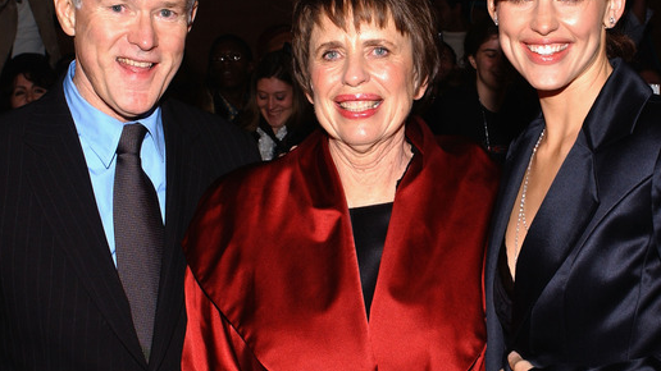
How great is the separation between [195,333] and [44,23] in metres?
5.05

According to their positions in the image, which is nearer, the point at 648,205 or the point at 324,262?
the point at 648,205

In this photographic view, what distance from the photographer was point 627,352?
5.66 ft

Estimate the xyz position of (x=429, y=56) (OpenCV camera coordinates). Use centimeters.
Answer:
(25, -32, 235)

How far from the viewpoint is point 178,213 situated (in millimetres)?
2297

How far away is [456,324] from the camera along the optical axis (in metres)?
2.12

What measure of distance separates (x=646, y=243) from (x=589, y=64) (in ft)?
1.50

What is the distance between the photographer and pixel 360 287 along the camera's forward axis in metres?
2.18

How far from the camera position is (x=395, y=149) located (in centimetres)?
239

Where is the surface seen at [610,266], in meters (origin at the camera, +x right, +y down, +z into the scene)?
(0.52, 0.15, 1.72)

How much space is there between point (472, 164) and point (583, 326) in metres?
0.70

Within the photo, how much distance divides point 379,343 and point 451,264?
0.25 meters

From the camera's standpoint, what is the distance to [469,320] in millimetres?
2130

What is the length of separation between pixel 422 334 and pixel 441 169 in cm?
44

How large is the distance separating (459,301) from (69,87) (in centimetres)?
107

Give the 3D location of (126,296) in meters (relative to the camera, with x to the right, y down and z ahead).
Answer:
(-0.46, 0.25, 2.12)

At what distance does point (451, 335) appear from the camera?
2.11 m

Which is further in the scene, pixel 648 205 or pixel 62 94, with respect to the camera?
pixel 62 94

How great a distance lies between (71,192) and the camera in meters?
2.13

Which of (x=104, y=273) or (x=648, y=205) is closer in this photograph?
(x=648, y=205)

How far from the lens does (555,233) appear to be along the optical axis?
1.83 m
